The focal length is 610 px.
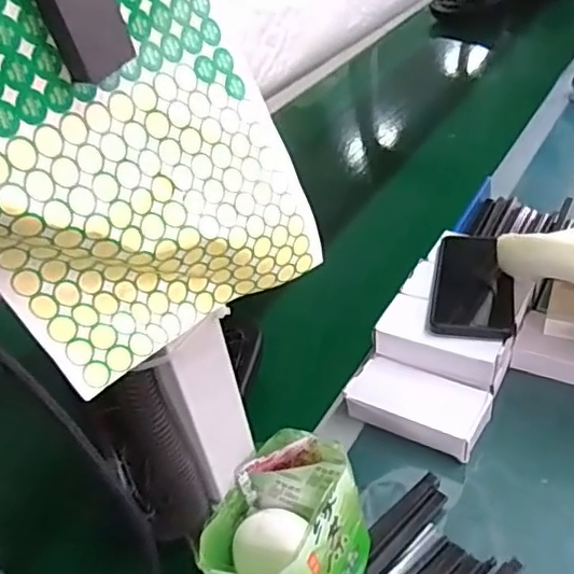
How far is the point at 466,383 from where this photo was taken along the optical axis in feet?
1.821

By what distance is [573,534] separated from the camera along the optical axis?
1.752 feet

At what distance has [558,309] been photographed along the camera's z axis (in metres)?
0.598

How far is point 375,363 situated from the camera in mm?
598

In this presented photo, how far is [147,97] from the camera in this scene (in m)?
0.256

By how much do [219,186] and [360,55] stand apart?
1570 mm

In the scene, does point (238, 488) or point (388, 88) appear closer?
point (238, 488)

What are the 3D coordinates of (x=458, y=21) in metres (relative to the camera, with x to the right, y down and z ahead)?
(0.491, -0.754, 1.781)

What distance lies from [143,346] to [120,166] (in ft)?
0.245

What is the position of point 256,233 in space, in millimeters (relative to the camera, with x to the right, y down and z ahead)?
(-14, -25, 292)

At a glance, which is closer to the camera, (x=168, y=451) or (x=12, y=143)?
(x=12, y=143)

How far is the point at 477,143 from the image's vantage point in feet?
7.355

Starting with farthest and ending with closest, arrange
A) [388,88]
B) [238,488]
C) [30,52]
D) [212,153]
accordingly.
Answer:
[388,88], [238,488], [212,153], [30,52]

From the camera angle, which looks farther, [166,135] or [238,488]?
[238,488]

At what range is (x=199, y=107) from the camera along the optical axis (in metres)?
0.272

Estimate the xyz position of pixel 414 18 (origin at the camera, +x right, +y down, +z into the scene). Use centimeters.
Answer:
(36.6, -75.9, 178.9)

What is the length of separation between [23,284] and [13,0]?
0.100 metres

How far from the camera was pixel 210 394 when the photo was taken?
1.140ft

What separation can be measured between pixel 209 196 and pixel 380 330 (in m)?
0.345

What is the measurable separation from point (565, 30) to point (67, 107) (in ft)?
7.355

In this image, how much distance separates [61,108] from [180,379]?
145 mm

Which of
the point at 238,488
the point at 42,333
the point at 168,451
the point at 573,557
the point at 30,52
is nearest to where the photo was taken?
the point at 30,52

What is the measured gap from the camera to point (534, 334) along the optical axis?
60.2cm
